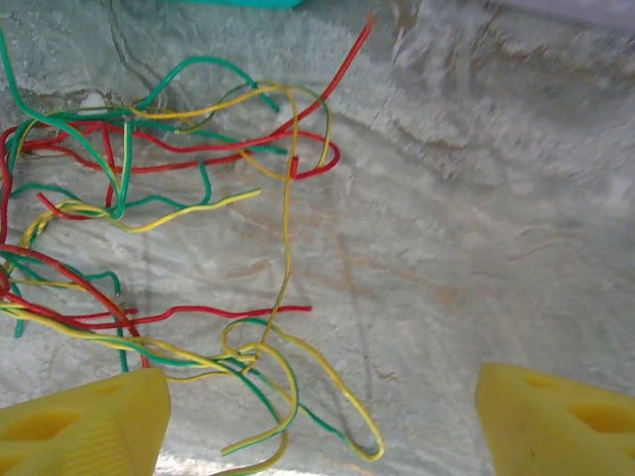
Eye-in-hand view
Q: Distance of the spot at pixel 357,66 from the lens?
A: 0.221 meters
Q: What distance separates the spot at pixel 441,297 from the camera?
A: 0.195 meters
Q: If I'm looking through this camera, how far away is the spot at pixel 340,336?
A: 0.199 meters
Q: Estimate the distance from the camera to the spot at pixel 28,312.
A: 0.192 meters
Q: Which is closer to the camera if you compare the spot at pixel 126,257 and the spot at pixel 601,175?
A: The spot at pixel 601,175
